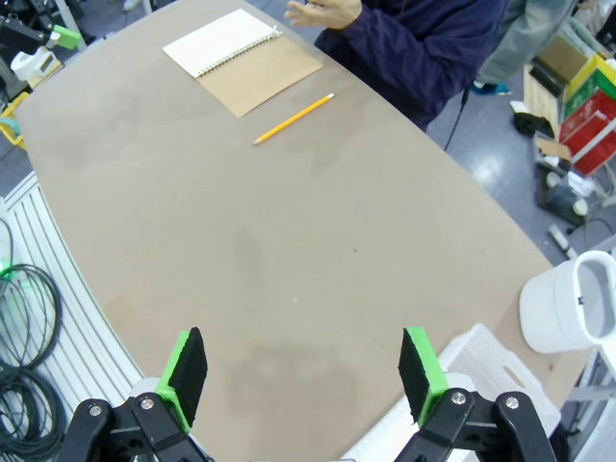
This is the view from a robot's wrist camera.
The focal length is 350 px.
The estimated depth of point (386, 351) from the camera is 45.7 cm.
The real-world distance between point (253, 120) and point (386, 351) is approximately 42.5 cm.
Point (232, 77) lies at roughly 60.3 cm from the camera.
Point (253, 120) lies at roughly 57.1 cm from the camera.
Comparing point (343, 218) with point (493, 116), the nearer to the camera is point (343, 218).
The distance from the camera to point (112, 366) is 55.2 cm.
